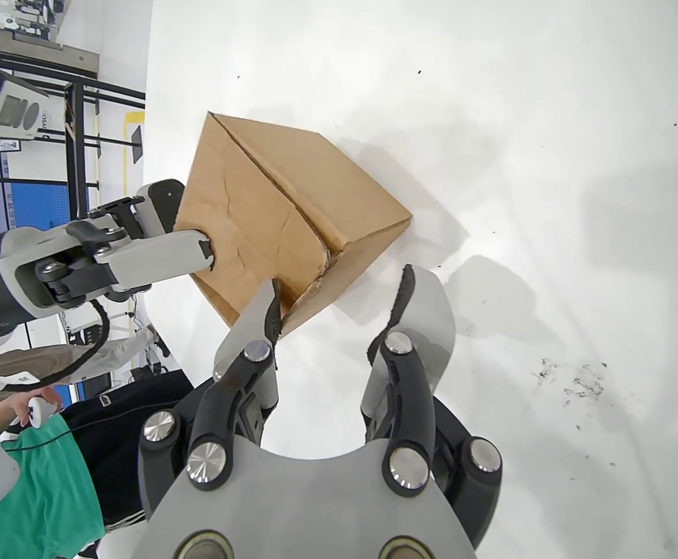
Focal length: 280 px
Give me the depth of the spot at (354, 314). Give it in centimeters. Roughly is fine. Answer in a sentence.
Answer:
That's 19cm.
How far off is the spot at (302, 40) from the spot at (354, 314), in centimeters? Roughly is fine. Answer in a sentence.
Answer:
That's roughly 20cm.
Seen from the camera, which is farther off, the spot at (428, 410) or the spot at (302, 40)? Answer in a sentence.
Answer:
My answer is the spot at (302, 40).
